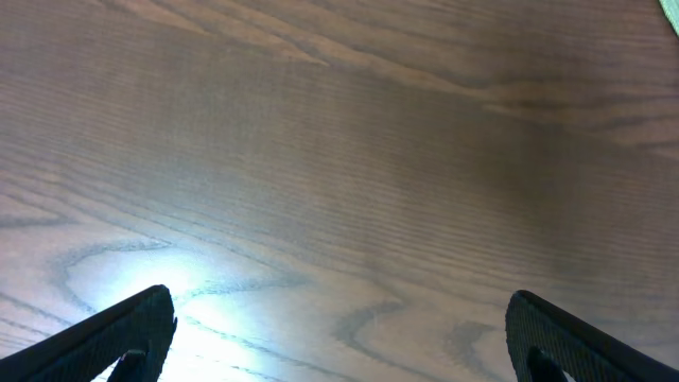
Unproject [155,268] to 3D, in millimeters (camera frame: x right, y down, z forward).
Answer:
(-145, 64, 275)

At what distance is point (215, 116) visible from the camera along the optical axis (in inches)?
11.29

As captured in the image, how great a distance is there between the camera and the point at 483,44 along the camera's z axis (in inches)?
11.92

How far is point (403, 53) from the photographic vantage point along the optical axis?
0.299 m

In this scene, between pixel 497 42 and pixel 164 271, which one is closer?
pixel 164 271

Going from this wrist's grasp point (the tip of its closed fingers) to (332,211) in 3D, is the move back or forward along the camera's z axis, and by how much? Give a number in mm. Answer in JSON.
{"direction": "forward", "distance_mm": 190}

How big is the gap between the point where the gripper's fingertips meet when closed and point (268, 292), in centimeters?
19.6

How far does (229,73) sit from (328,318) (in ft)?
0.719

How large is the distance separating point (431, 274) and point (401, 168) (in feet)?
0.299

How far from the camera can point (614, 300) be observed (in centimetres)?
28.9

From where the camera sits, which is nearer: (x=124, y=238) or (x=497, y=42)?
(x=124, y=238)

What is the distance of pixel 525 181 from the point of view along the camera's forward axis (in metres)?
0.294

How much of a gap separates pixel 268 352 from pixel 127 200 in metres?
0.168

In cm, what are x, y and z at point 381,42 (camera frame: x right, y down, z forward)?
(3.9, -12.7, 29.9)

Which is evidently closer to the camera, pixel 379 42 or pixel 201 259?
pixel 201 259

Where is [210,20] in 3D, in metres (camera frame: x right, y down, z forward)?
(-0.108, -0.145, 0.293)

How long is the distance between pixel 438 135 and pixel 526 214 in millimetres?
101

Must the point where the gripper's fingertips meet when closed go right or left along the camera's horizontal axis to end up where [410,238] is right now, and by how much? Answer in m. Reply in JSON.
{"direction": "right", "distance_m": 0.061}

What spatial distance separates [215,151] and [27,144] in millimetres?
153

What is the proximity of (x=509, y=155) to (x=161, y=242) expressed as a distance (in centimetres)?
30.0

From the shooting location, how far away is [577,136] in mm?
300

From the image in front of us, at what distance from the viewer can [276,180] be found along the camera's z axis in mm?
285

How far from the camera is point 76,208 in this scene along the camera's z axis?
0.905 ft

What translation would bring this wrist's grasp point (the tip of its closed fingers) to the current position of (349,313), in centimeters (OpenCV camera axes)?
(1.1, 6.6, 18.4)

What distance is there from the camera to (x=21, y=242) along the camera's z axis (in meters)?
0.272
